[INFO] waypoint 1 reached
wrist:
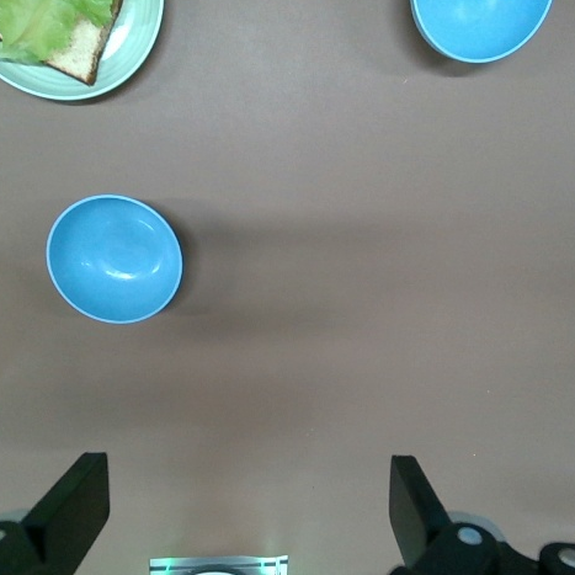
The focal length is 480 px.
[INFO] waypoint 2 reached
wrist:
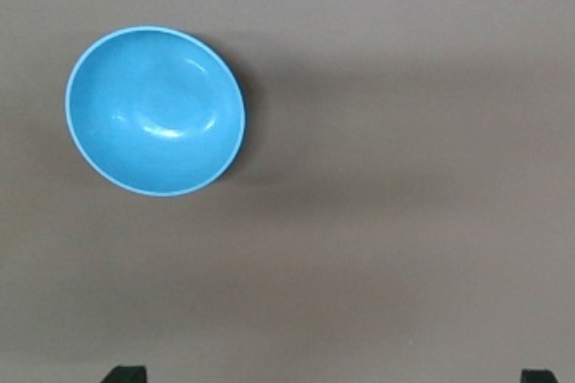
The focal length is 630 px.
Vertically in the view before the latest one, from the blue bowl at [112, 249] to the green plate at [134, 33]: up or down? up
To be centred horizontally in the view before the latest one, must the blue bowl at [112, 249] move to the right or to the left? right
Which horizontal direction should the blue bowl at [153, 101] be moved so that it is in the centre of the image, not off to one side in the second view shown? right
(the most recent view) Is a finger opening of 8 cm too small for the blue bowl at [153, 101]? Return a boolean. True
